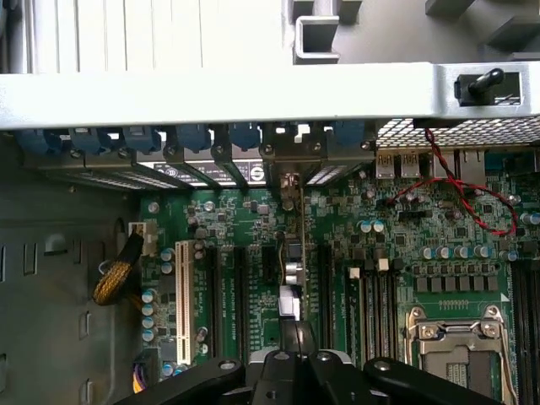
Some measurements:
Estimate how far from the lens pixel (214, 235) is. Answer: about 0.248m
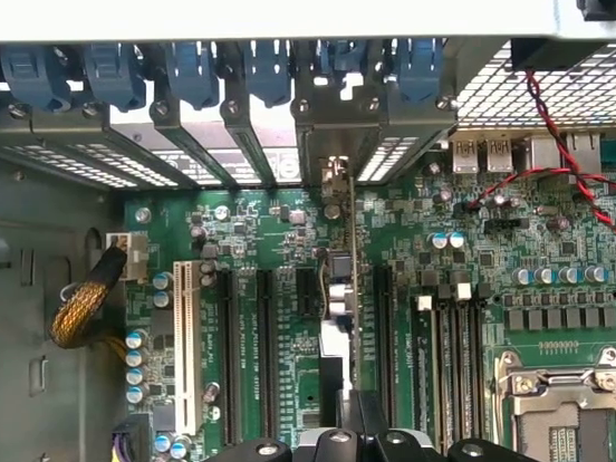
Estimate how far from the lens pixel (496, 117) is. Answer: about 0.192m
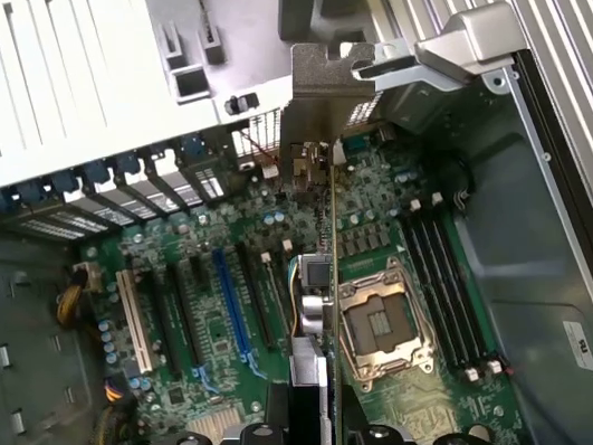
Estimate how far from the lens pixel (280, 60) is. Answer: about 0.423m
